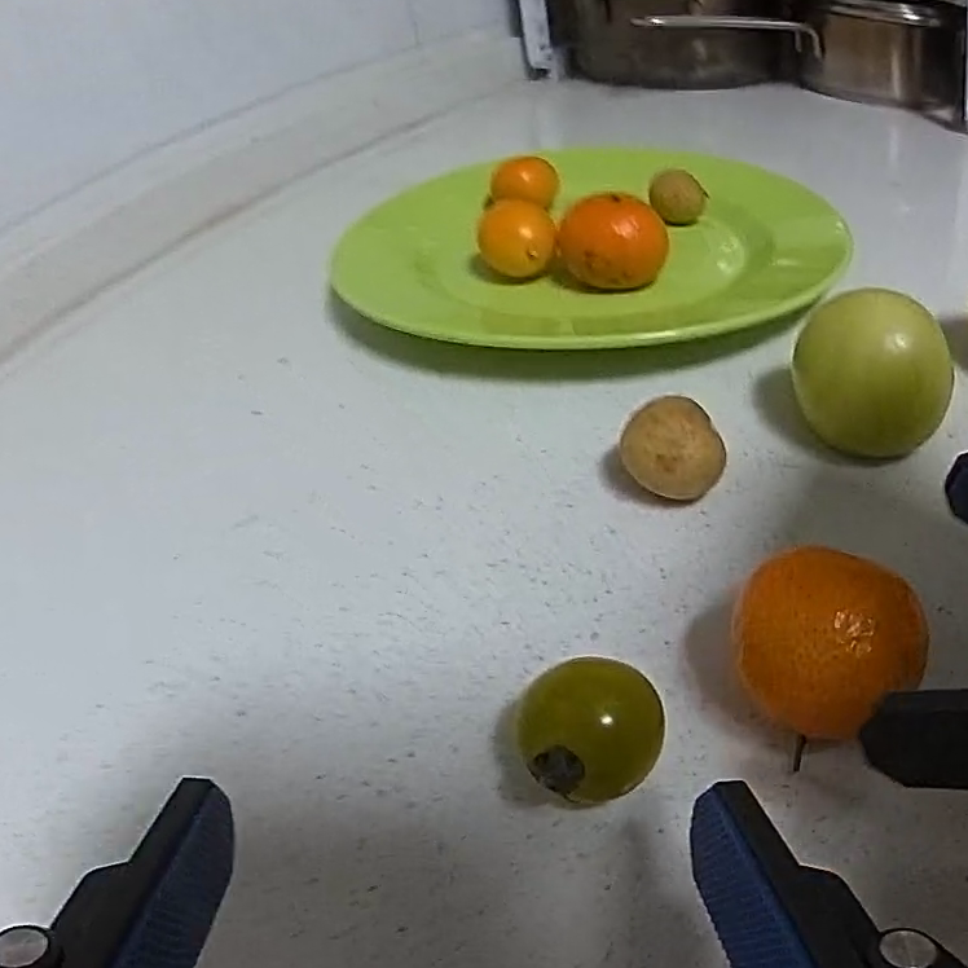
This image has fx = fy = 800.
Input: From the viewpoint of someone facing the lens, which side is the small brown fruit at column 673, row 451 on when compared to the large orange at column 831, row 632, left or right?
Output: right
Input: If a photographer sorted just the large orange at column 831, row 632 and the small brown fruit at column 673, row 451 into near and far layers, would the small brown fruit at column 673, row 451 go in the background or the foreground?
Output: the background
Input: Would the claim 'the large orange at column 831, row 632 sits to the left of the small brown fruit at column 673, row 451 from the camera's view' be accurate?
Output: no
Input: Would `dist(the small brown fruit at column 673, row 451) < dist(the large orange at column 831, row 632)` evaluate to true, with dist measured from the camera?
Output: no
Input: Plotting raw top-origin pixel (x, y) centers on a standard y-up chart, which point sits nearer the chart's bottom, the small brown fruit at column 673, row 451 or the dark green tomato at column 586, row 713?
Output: the small brown fruit
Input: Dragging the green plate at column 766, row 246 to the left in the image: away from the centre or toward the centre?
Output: toward the centre
